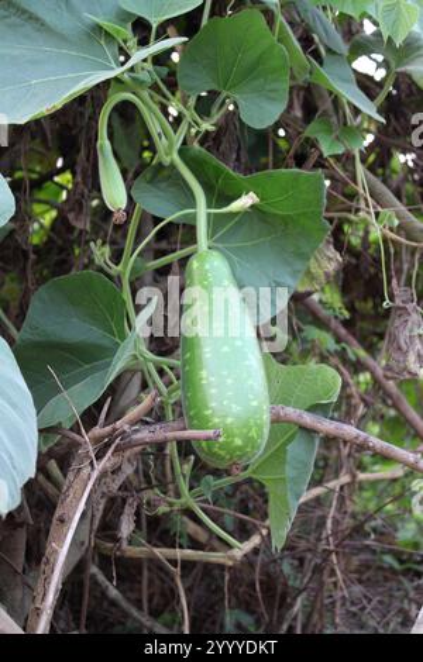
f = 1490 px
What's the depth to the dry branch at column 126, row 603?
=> 224.5cm, roughly.
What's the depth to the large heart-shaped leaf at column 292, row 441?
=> 172.1cm, roughly.
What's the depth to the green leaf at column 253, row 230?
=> 176.4cm, roughly.
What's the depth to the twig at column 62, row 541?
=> 146.0cm, roughly.
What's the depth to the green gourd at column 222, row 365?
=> 150.7cm, roughly.
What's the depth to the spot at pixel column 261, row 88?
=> 175.5cm, roughly.
